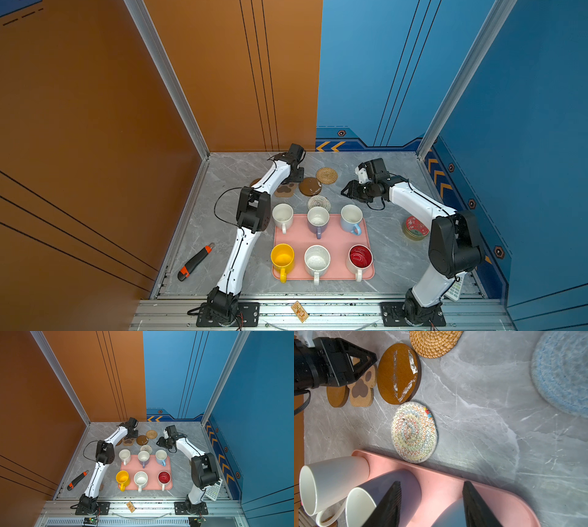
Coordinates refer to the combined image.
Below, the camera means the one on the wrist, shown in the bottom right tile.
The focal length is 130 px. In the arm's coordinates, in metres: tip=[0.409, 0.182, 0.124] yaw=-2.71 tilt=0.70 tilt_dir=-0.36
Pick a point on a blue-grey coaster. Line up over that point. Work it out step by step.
Blue-grey coaster: at (576, 363)
Going straight down, the gripper lands at: (470, 451)
Error right in the image ≈ 0.110 m
Error up in the image ≈ 0.099 m
Image right, in the arm's axes = (cos(yaw), sin(yaw)) = (cos(-2.71), sin(-2.71)) = (-0.908, -0.418)
Image up, in the arm's axes = (-sin(yaw), cos(yaw)) = (0.418, -0.908)
Move = error right × image right + error up × image up = 0.110 × (-0.908, -0.418) + 0.099 × (0.418, -0.908) = (-0.058, -0.136) m
New position = tip + move = (0.409, 0.182) + (-0.058, -0.136) = (0.351, 0.046) m
Distance to move = √((-0.058)² + (-0.136)²) = 0.148 m
Already lined up (within 0.02 m)? 0.148 ≥ 0.02, so no
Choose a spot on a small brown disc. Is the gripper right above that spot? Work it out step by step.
Small brown disc: at (336, 397)
Going straight down, the gripper lands at: (470, 451)
Error right in the image ≈ -0.371 m
Error up in the image ≈ 0.101 m
Image right, in the arm's axes = (cos(yaw), sin(yaw)) = (cos(-2.71), sin(-2.71)) = (-0.908, -0.418)
Image up, in the arm's axes = (-sin(yaw), cos(yaw)) = (0.418, -0.908)
Move = error right × image right + error up × image up = -0.371 × (-0.908, -0.418) + 0.101 × (0.418, -0.908) = (0.379, 0.063) m
New position = tip + move = (0.409, 0.182) + (0.379, 0.063) = (0.788, 0.245) m
Distance to move = √(0.379² + 0.063²) = 0.384 m
Lined up (within 0.02 m)? 0.384 ≥ 0.02, so no
